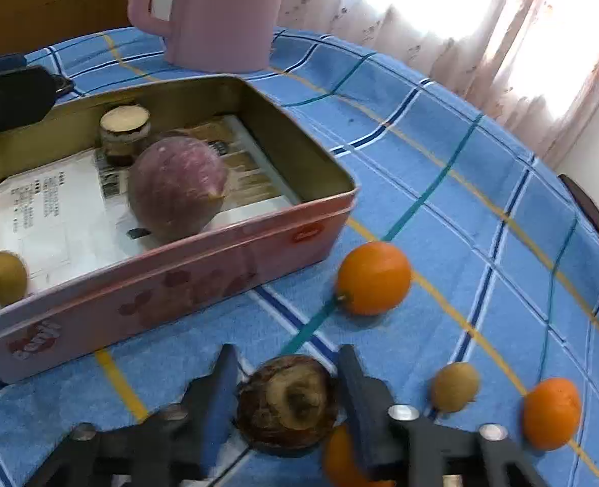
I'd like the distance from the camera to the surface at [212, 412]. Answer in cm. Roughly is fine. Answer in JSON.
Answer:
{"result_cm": 8}
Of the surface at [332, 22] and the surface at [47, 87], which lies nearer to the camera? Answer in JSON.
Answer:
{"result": "surface at [47, 87]"}
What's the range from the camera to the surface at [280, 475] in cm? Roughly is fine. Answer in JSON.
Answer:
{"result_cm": 10}
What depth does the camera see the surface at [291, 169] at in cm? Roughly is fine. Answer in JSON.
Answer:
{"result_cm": 19}
